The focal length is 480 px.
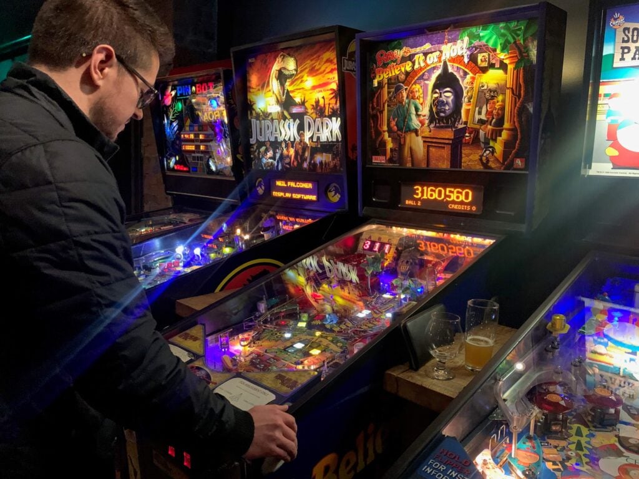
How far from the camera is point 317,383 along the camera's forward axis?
4.69 ft

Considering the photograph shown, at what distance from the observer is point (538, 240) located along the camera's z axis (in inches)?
91.7

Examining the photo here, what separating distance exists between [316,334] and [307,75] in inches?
58.0

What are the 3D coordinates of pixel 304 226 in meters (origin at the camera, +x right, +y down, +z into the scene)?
(-0.08, -0.07, 2.62)

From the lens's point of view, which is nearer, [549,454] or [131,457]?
[549,454]

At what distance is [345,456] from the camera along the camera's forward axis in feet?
4.96

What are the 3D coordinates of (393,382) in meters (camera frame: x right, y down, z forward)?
(0.24, 0.46, 1.57)

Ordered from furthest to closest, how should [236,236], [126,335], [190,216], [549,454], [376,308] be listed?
[190,216] → [236,236] → [376,308] → [549,454] → [126,335]

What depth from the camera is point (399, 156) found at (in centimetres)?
226

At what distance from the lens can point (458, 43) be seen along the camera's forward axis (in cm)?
196

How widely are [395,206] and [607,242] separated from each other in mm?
902

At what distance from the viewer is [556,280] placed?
90.4 inches

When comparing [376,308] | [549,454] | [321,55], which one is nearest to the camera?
[549,454]

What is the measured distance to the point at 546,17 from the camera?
174 cm

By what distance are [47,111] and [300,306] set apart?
4.56ft

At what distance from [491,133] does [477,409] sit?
45.9 inches

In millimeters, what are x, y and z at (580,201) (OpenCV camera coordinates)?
(1162, -168, 2146)

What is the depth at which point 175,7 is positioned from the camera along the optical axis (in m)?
3.70

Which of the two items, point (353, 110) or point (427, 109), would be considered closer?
point (427, 109)

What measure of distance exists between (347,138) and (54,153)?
1.89 m

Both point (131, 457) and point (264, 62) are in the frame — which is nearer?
point (131, 457)

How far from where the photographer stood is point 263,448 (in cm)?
113

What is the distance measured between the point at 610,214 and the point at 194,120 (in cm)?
274
